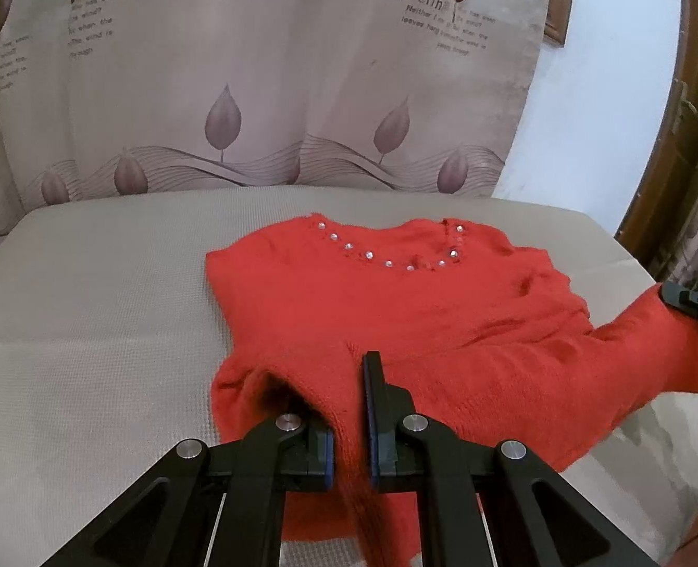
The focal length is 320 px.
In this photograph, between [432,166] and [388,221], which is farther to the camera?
[432,166]

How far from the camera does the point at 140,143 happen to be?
0.339m

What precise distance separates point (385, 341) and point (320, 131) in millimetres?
295

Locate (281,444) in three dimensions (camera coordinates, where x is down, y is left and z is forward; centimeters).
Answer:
(4.1, 1.7, 7.3)

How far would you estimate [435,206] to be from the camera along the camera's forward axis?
454 millimetres

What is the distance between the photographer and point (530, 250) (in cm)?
37.4

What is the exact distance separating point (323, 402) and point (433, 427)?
32 millimetres

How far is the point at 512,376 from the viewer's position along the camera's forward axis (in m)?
0.152

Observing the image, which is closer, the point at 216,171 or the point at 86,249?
the point at 86,249

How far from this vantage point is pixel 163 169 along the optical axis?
380 mm

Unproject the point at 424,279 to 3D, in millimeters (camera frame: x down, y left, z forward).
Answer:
(-3, -75, 312)

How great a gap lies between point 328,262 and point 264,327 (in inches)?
4.71

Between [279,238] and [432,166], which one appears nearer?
[279,238]

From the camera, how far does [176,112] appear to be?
332 mm

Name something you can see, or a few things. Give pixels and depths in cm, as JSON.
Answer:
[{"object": "red knit sweater", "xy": [400, 319], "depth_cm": 25.0}, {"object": "beige padded table", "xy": [77, 330], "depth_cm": 20.4}, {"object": "leaf-print curtain", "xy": [270, 80], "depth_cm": 34.2}]

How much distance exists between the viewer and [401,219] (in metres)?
0.407

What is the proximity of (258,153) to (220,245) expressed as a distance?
0.550 feet

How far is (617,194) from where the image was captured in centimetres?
59.2
